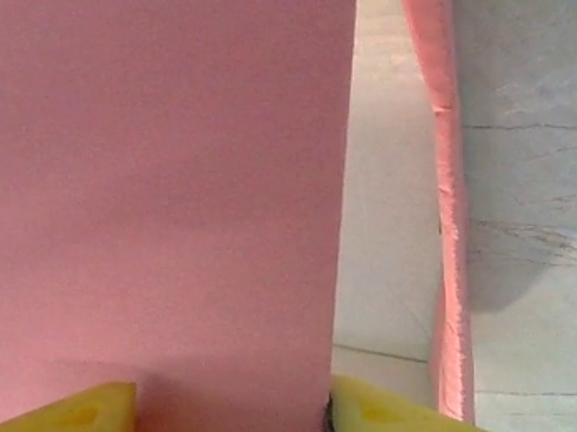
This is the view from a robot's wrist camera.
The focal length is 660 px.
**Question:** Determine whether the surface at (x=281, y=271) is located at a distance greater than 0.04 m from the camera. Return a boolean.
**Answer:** true

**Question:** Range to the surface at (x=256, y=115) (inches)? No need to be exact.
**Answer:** Close to 4 in.

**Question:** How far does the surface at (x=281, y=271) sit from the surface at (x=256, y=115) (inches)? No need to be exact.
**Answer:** Roughly 1 in.

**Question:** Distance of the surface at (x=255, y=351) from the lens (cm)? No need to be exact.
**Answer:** 9 cm or so.

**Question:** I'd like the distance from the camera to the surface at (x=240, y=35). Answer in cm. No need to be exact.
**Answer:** It's 10 cm away.

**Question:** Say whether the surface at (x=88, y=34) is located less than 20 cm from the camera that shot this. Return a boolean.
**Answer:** true

